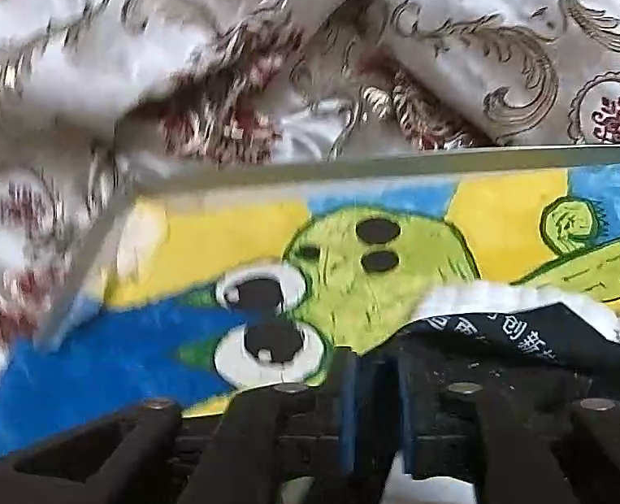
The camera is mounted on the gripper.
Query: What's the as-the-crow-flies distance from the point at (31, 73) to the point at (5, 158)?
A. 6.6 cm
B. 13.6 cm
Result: A
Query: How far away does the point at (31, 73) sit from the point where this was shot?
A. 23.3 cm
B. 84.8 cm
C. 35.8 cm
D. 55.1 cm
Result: C
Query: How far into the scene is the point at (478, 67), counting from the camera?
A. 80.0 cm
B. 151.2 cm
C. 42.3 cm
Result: C
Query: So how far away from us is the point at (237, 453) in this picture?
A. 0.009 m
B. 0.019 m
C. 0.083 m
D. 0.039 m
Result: C
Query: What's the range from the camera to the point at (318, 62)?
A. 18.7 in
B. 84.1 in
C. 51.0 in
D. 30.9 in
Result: A
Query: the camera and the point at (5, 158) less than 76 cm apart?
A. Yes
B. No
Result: A
